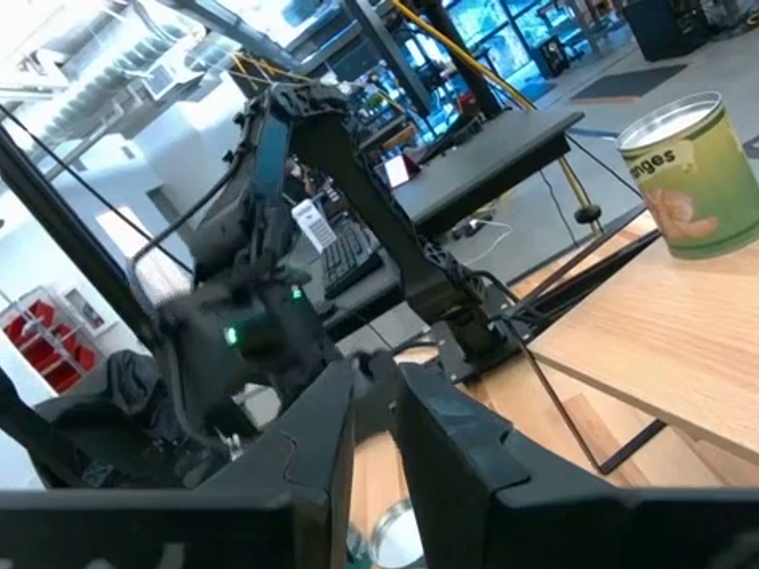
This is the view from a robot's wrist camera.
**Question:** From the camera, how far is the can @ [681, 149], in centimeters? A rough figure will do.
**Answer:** 35 cm from the camera.

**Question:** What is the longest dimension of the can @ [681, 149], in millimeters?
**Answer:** Approximately 117 mm.

